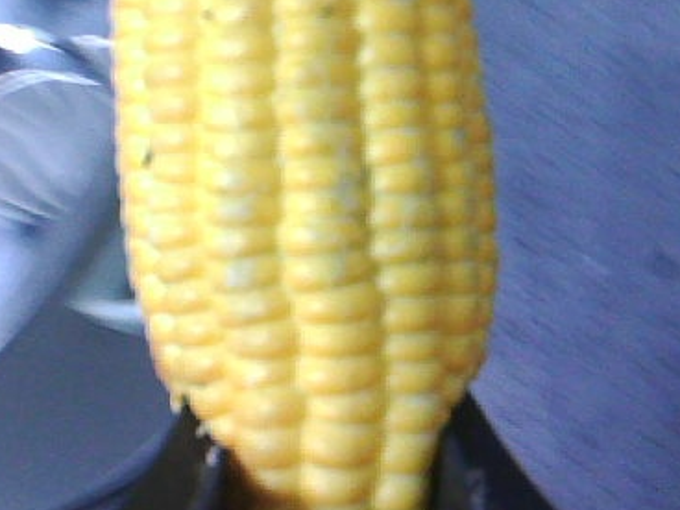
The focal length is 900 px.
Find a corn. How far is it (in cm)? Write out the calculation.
Position in the image: (303, 133)
Edges: (125, 232), (495, 214)
Size in pixels = √((495 - 125)² + (232 - 214)²) = 370 px
Actual size ≈ 3.8 cm
Depth = focal length × actual size / size in pixels = 900 × 3.8 / 370 = 9.2 cm
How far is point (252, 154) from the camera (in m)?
0.084
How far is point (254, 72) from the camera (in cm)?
8.4
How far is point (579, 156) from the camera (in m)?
0.338
